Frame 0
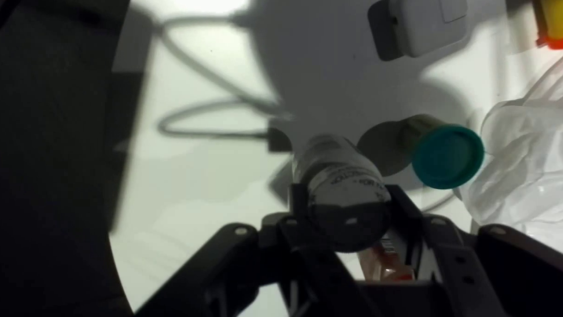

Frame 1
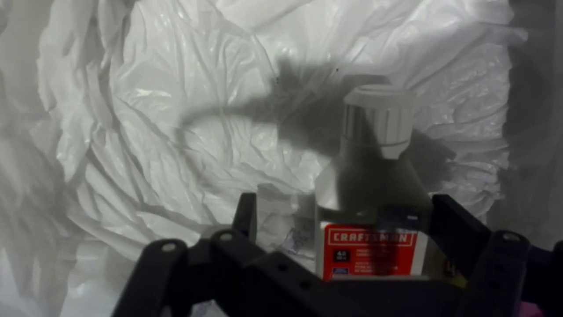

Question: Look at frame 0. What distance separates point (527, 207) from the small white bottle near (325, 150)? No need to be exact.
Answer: 19 centimetres

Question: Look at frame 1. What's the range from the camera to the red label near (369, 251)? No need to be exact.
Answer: 16 centimetres

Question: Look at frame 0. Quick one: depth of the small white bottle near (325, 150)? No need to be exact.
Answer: 18 centimetres

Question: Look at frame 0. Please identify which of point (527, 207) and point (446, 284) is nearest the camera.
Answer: Point (446, 284)

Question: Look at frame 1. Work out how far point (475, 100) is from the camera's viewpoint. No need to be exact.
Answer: 16 centimetres

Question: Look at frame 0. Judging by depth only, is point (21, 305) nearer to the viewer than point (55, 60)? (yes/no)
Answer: No

